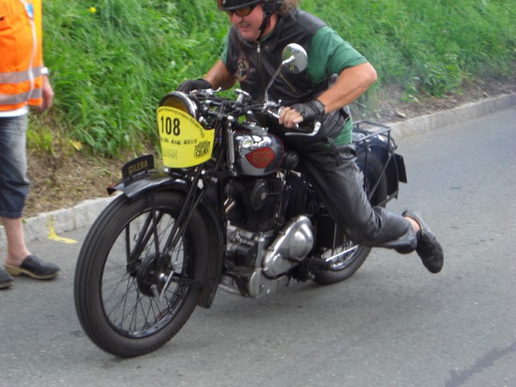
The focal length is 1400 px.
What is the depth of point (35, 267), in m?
6.632
